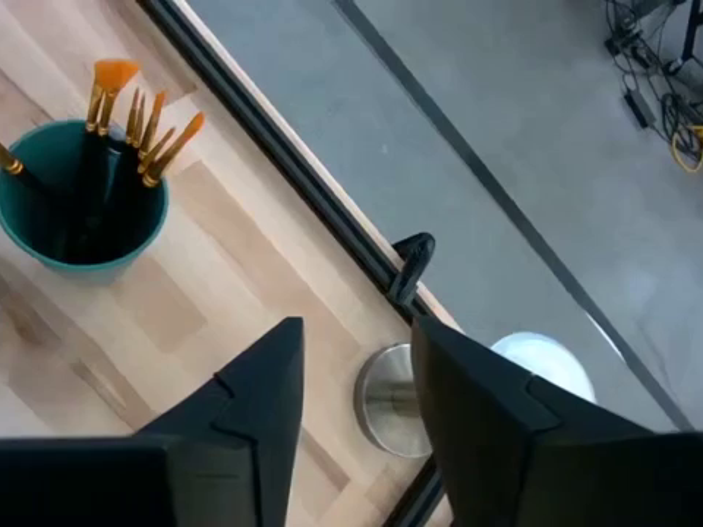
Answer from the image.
Which object lies further away from the lens, the metal stand @ (x=393, y=404) or the spot at (x=541, y=157)? Use a full sentence. -> Checking the metal stand @ (x=393, y=404) against the spot at (x=541, y=157), the farther from the camera turns out to be the spot at (x=541, y=157).
Judging by depth only, is the spot at (x=583, y=56) nearer to the viewer than the spot at (x=435, y=24)? Reply YES or NO. -> NO.
Please determine whether the spot at (x=429, y=135) is closer to the camera than the spot at (x=201, y=81). Reply YES or NO. -> NO.
What's the z-distance of the spot at (x=320, y=464) from the camera? No need to be exact. Use a full sentence. -> The distance between the camera and the spot at (x=320, y=464) comes out to 0.4 m.
Depth estimate for the spot at (x=684, y=275), please. No need to be exact. Use a full sentence. -> Looking through the camera, the spot at (x=684, y=275) is about 2.2 m away.
I want to know how far the metal stand @ (x=393, y=404) is from the spot at (x=435, y=24). No need to be exact. Use a full sentence. -> From the metal stand @ (x=393, y=404) to the spot at (x=435, y=24) it is 1.8 m.
